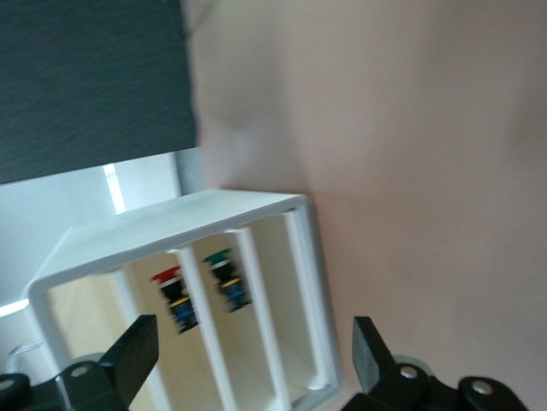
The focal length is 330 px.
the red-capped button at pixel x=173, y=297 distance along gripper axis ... 22.9 cm
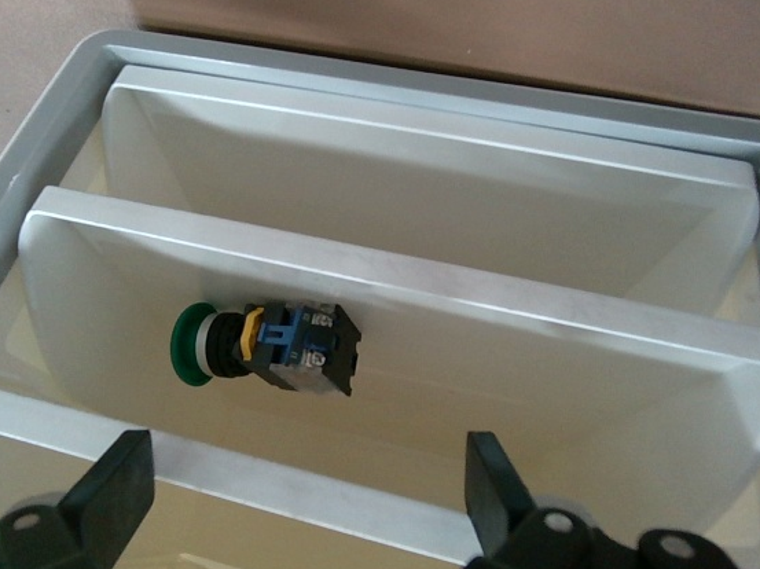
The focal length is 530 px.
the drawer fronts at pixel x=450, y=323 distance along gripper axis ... 2.5 cm
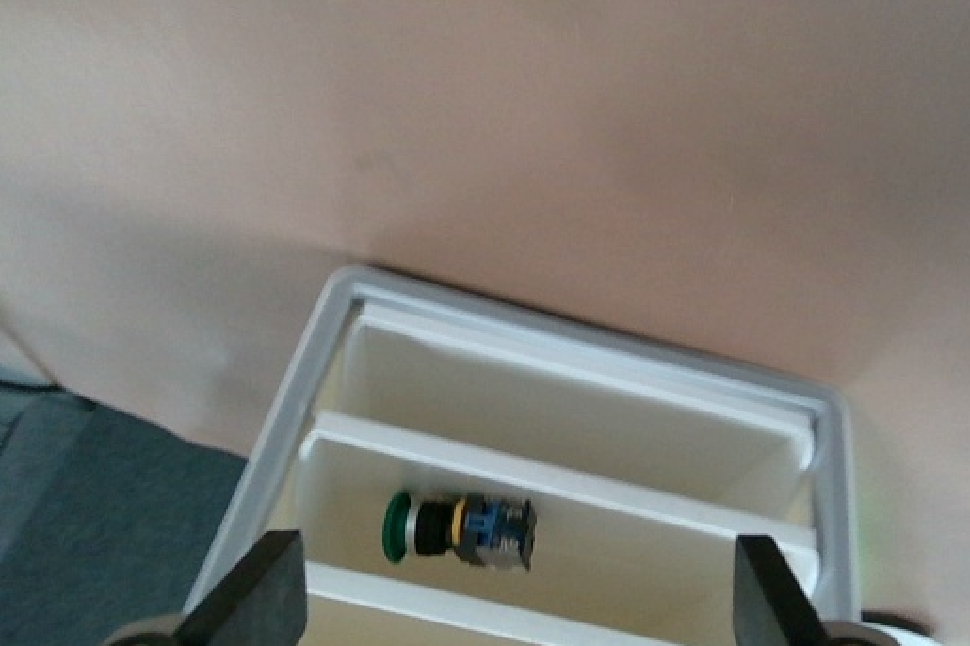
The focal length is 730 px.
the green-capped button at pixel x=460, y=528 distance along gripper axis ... 20.7 cm
